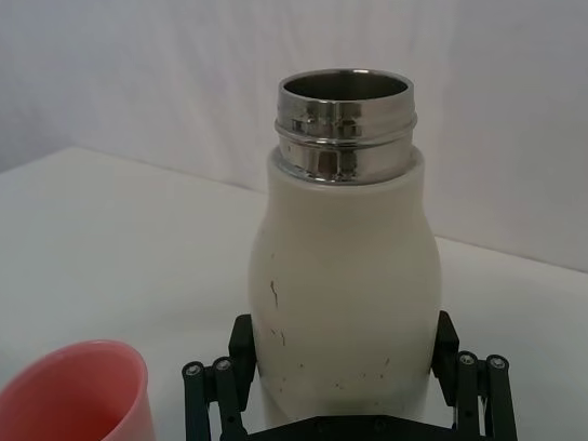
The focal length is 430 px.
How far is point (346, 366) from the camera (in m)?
0.131
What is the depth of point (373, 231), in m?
0.118
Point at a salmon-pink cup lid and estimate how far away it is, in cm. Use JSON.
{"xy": [82, 392], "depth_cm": 22.2}
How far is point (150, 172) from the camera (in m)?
0.603
